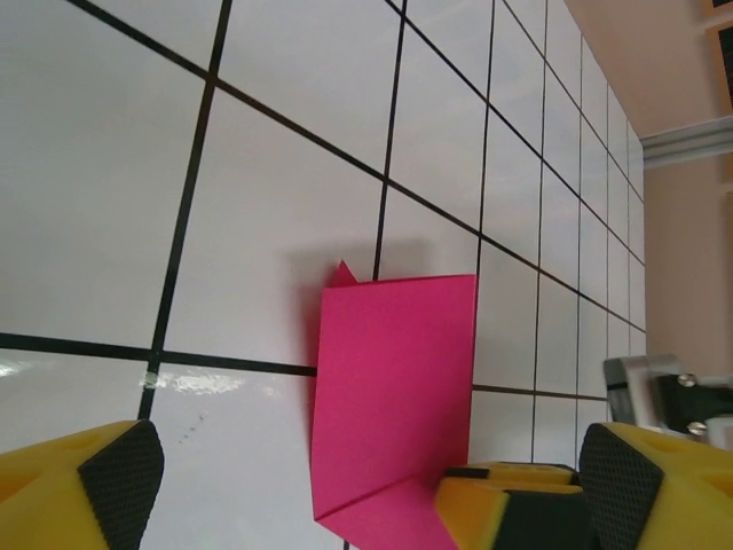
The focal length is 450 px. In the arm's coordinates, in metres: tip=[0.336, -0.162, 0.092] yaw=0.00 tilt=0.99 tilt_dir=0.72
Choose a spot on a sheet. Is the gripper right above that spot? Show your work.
Sheet: at (395, 390)
Spot straight below the gripper: (178, 402)
Offset right in the image ~ 0.092 m
Offset up in the image ~ -0.002 m
Image right, in the arm's axes = (cos(yaw), sin(yaw)) = (cos(0.00), sin(0.00)) = (1.000, 0.000)
Image up, in the arm's axes = (-sin(yaw), cos(yaw)) = (0.000, 1.000)
Move = offset right * image right + offset up * image up = 0.092 * (1.000, 0.000) + (-0.002) * (0.000, 1.000) = (0.092, -0.002) m
New position = tip + move = (0.336, -0.162) + (0.092, -0.002) = (0.428, -0.164) m
Distance to move = sqrt(0.092**2 + (-0.002)**2) = 0.092 m
Lined up (within 0.02 m)? 0.092 >= 0.02, so no
